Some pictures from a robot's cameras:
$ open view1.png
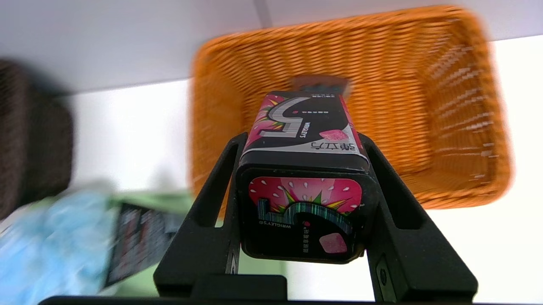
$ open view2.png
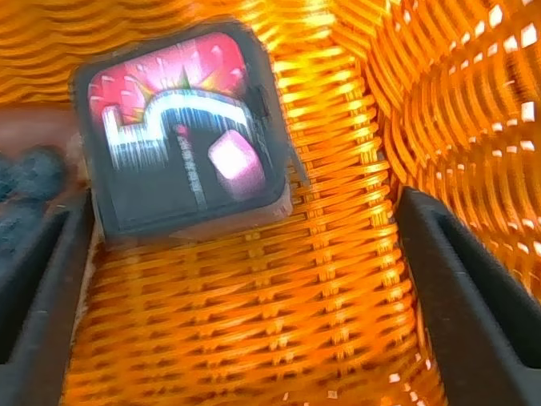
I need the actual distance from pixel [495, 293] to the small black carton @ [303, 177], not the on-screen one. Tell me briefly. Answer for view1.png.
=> Roughly 13.3 in in a straight line.
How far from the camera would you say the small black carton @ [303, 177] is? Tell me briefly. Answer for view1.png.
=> Maybe 3.7 in.
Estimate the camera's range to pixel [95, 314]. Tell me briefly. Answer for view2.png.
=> 7.6 in from the camera.
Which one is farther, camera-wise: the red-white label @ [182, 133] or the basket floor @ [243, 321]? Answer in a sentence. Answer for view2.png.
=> I think the basket floor.
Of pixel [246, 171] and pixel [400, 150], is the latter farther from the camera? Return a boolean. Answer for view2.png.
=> true
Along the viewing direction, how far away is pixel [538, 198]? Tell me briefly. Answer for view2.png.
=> Approximately 5.3 in.
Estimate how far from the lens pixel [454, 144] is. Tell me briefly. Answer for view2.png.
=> Somewhere near 6.3 in.
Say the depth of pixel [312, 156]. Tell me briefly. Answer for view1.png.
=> Close to 3.8 in.
